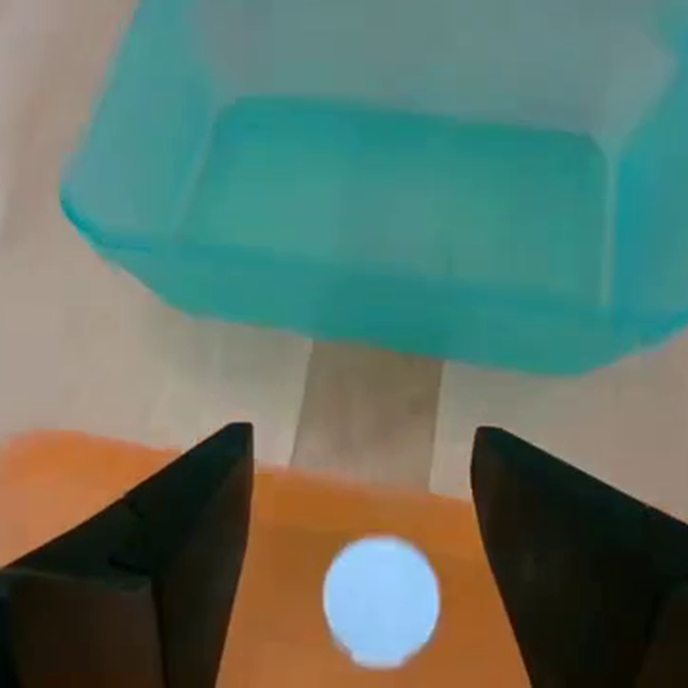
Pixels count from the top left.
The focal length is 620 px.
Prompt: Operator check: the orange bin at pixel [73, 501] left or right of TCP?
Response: left

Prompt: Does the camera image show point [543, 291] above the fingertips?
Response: yes

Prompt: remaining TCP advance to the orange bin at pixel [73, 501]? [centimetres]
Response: 4.8 centimetres

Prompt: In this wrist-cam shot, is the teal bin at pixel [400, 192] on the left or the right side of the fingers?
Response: right

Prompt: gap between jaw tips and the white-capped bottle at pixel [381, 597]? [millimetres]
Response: 49 millimetres

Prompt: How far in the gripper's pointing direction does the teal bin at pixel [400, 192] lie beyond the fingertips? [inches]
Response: 6.4 inches

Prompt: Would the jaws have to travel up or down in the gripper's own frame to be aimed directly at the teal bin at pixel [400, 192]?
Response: up

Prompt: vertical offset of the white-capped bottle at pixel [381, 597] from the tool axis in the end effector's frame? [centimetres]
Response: 4.5 centimetres down

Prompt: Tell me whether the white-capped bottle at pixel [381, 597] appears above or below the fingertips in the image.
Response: below

